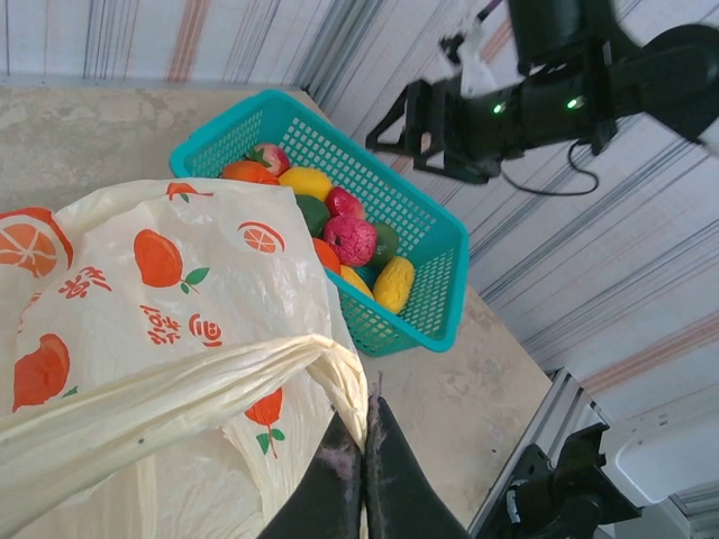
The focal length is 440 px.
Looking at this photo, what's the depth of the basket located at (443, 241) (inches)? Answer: Roughly 25.5 in from the viewpoint.
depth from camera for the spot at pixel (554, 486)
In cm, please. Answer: Roughly 45.1 cm from the viewpoint.
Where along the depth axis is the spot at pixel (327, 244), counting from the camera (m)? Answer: Roughly 0.553 m.
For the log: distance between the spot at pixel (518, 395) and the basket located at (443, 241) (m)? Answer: Close to 0.257 m.
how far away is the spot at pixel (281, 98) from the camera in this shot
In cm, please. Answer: 59.7 cm or so.
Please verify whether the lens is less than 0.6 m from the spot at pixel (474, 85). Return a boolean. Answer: true
